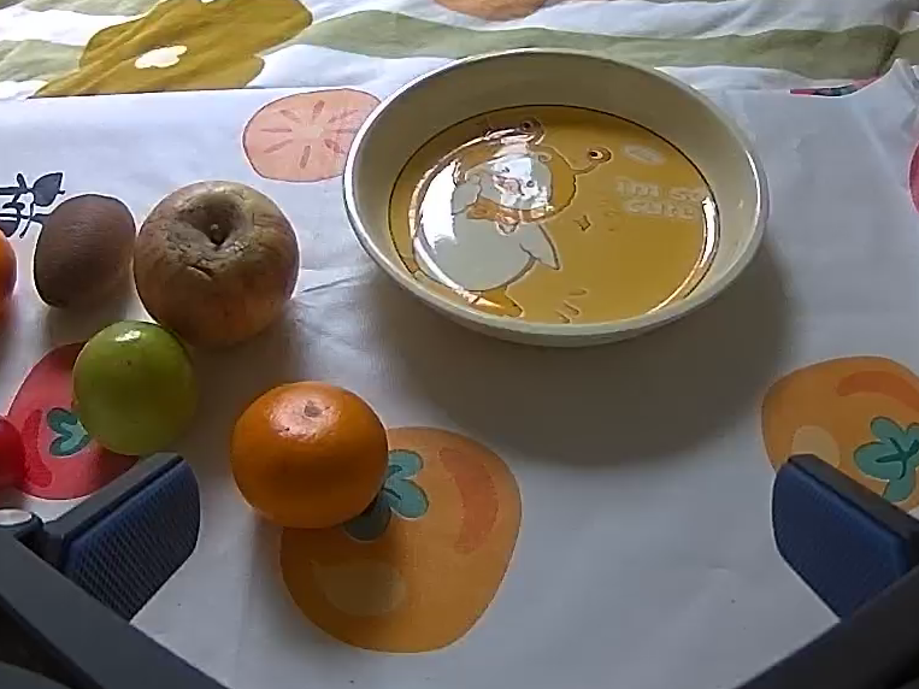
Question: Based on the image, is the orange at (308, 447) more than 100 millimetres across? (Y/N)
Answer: N

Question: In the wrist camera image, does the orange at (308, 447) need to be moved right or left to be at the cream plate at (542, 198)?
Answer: right

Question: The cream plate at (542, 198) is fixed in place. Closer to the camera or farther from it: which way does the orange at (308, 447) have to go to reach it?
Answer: farther

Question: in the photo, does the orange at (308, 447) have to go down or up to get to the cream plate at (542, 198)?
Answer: up

